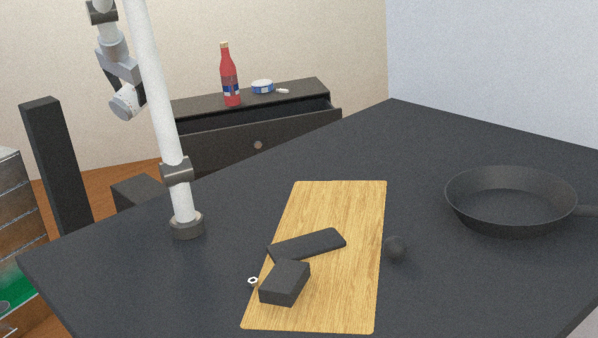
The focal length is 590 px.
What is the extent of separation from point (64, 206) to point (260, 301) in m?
1.74

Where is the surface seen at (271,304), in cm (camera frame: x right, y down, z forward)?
(-4.4, 22.2, 96.3)

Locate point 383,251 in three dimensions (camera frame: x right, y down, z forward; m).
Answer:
(0.149, 0.145, 1.041)

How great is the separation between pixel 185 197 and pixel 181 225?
0.190 feet

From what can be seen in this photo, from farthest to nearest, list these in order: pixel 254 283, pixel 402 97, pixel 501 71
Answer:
pixel 402 97, pixel 501 71, pixel 254 283

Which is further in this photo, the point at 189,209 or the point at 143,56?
the point at 189,209

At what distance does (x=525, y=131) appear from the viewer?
1.48 meters

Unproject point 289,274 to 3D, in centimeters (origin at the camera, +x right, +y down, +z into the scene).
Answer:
(-1.6, 17.6, 98.6)

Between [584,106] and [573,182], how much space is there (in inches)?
8.50

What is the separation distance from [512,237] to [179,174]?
62.1 cm

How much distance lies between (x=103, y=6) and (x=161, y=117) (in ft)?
0.99

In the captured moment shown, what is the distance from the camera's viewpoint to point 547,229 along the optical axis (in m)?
1.05

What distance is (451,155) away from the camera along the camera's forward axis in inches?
54.90

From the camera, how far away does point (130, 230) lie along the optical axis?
122.7cm

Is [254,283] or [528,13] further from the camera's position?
[528,13]

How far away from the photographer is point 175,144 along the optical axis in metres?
1.11

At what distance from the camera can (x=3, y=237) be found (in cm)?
231.5

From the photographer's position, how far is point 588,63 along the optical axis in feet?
4.25

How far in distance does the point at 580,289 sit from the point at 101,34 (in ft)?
3.46

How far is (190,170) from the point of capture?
1.12 meters

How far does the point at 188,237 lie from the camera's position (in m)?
1.16

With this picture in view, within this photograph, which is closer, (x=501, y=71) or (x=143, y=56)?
(x=143, y=56)

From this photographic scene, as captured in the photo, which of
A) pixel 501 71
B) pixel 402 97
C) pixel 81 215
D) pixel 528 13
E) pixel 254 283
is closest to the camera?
pixel 254 283
